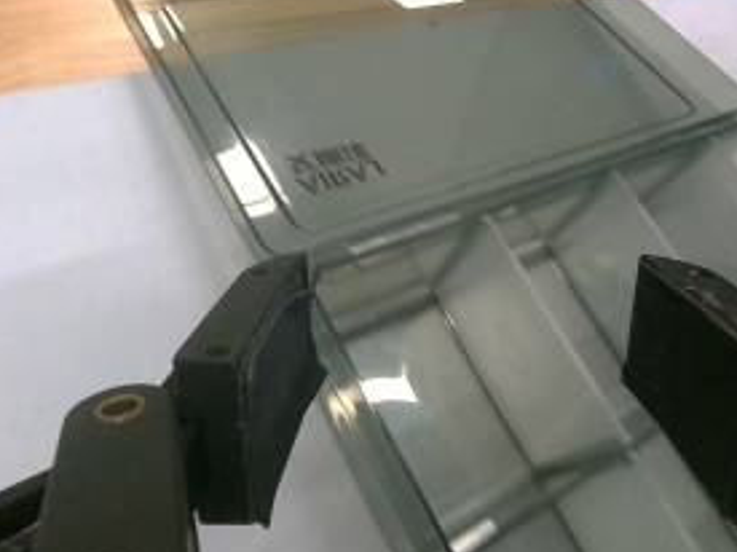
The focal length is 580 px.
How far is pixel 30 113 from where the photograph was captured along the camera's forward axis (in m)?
0.175

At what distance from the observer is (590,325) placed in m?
0.187

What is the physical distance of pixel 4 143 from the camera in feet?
0.554

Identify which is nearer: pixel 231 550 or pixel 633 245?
pixel 231 550

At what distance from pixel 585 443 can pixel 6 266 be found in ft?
0.496

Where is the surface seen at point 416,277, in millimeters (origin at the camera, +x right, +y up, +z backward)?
(15, 0, -178)

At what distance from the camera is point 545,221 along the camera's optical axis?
0.627 feet

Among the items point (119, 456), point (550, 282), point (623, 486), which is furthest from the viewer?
point (550, 282)

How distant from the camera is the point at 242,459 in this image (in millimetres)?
69

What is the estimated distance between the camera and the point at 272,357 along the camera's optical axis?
0.265 feet

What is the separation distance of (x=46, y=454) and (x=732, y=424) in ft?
0.454

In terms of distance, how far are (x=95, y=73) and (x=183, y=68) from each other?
3.8cm

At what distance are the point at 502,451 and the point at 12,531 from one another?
0.124 metres

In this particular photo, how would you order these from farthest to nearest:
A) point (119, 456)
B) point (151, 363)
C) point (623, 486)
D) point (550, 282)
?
point (550, 282)
point (151, 363)
point (623, 486)
point (119, 456)

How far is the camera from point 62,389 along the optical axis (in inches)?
5.66

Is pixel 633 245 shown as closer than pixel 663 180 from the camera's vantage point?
Yes

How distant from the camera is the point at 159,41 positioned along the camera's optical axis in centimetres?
22.5

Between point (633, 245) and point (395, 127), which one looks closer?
point (633, 245)

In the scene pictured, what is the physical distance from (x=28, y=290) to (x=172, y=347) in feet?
0.125

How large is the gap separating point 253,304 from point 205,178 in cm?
10.7

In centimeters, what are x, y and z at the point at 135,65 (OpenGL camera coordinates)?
(-8.3, 7.6, -21.8)

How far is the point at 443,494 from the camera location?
0.151 metres

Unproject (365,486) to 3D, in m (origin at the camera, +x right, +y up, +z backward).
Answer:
(0.000, -0.054, -0.148)
